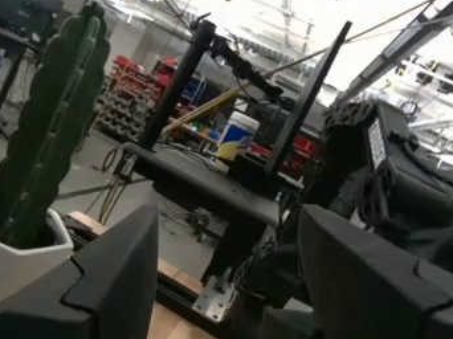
Operator: how far till the fingertips are even with the cactus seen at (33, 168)
Measure in centimeters.
Robot: About 27.0 cm.
Operator: Relative to my gripper, is the cactus on the left or the right?
Robot: Left.
